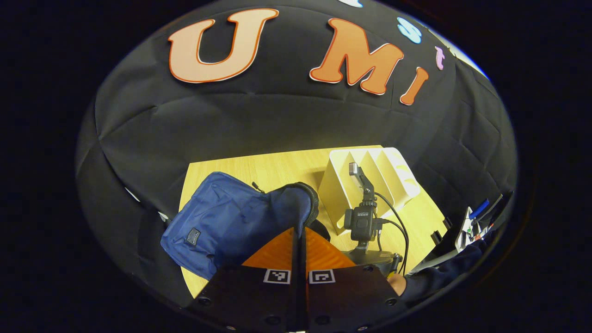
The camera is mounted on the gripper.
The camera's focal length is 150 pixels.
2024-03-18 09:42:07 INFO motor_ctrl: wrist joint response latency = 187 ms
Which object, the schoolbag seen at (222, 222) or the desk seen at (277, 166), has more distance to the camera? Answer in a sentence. Of the schoolbag seen at (222, 222) and the desk seen at (277, 166), the one sitting further away is the desk.
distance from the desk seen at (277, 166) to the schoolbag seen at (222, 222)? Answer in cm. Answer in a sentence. The Euclidean distance from the desk seen at (277, 166) to the schoolbag seen at (222, 222) measures 36.3 centimeters.
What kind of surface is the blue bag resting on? A light wooden tabletop
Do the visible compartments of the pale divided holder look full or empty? They look empty.
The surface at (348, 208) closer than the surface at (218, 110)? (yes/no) Yes
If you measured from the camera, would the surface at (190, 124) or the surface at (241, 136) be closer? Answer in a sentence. Of the surface at (190, 124) and the surface at (241, 136), the lower depth value goes to the surface at (190, 124).
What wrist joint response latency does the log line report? The log line reports a latency of 187 ms.
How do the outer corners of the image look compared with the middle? The corners are almost completely black, while the middle is lit.
